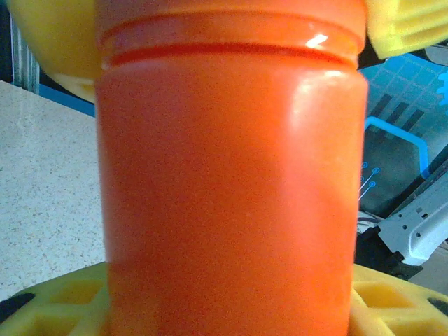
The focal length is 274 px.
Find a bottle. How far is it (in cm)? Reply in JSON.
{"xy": [231, 196], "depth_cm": 4.5}
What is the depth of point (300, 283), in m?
0.048
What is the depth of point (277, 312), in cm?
4.8
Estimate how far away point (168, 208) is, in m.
0.046
